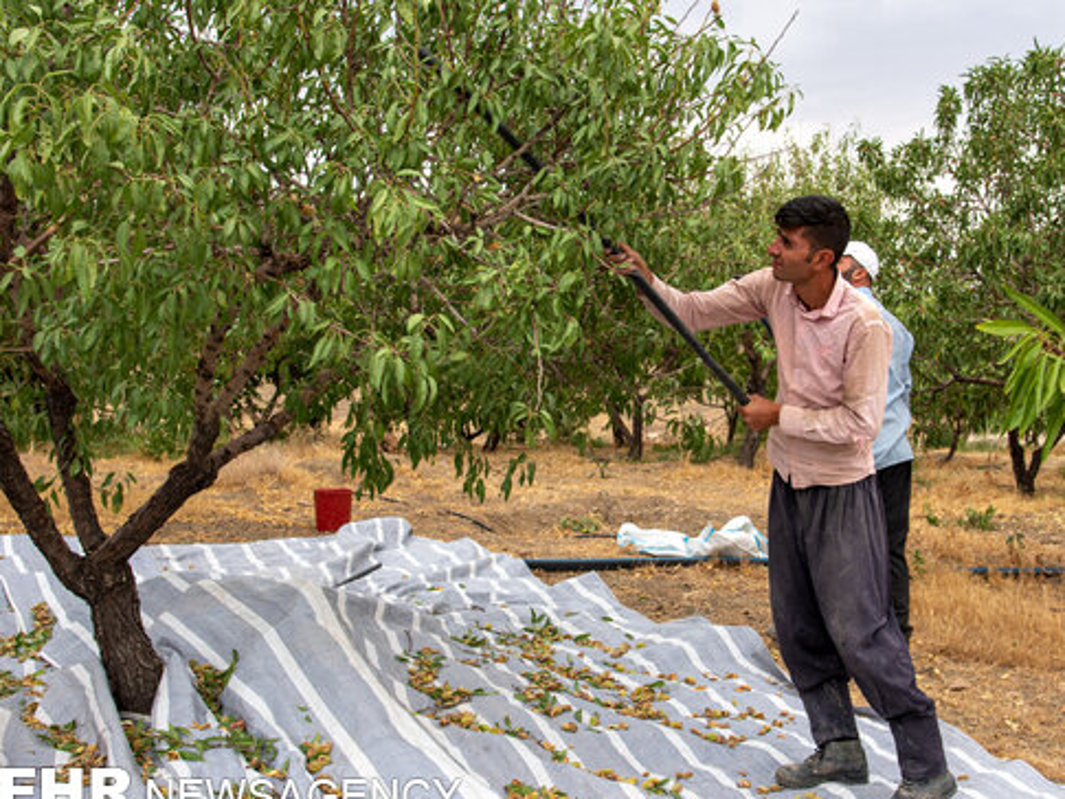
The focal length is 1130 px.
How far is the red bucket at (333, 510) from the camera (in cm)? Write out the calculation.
Edge pixels: (333, 487), (333, 533)
Real span: about 36.6 cm
Apparent span = 533 - 487 = 46 px
Depth = focal length * real span / apparent span = 1130 * 36.6 / 46 = 899.1 cm
